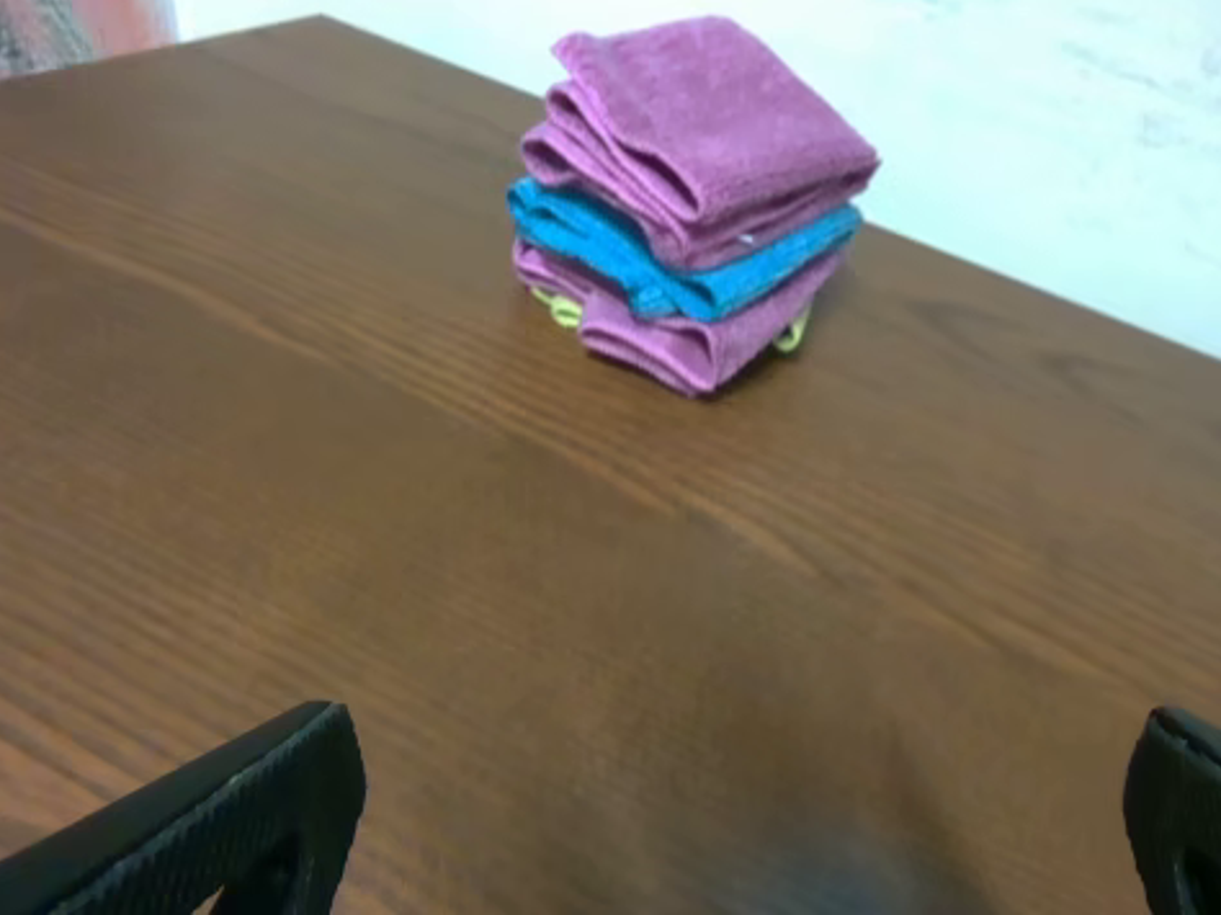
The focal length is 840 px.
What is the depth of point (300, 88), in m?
0.552
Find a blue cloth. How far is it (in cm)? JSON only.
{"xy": [567, 222], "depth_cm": 36.4}
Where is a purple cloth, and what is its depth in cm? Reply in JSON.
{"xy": [689, 130], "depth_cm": 35.2}
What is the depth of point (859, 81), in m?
0.590
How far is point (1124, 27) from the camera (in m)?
0.524
